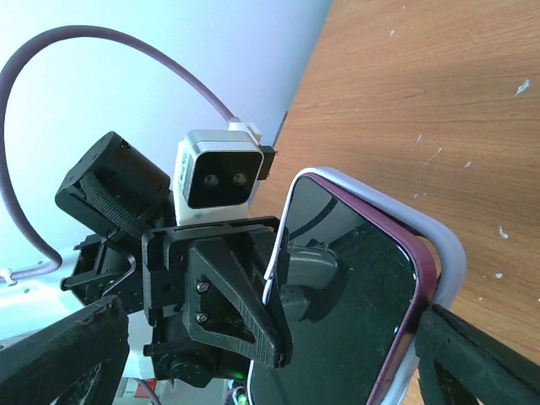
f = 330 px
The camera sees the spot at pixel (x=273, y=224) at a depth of 24.2 centimetres.
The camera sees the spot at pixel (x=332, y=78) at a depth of 52.9 centimetres.
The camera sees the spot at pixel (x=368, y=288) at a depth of 10.2 centimetres.
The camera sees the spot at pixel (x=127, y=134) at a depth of 61.5 centimetres.
